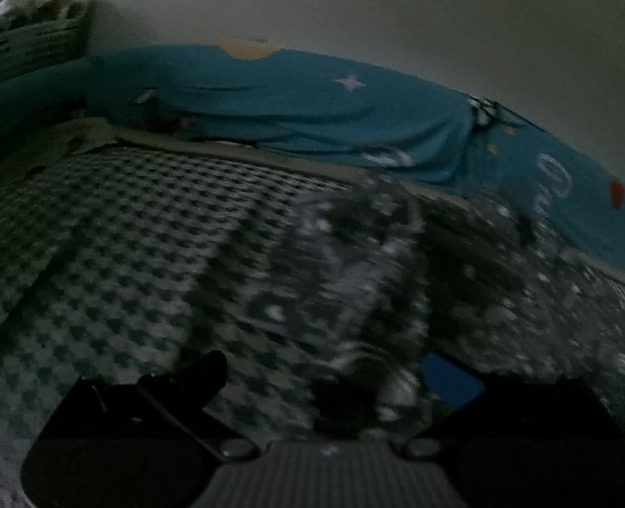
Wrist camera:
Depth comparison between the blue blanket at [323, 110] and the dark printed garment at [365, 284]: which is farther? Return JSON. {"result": "blue blanket"}
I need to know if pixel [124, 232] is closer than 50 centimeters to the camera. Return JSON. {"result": true}
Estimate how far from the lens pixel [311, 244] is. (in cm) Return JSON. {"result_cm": 28.3}
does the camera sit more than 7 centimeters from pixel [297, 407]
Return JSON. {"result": true}
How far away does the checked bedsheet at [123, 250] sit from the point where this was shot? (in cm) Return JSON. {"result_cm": 26.2}
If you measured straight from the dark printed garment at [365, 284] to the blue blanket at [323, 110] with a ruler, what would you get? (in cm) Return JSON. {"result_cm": 32.8}
